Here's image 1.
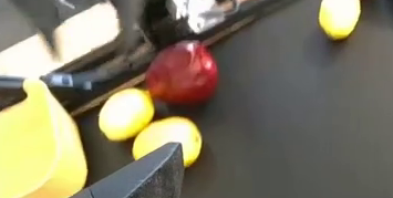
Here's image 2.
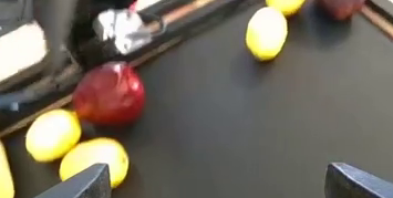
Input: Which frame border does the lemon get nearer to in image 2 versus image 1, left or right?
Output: left
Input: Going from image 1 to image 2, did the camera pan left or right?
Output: right
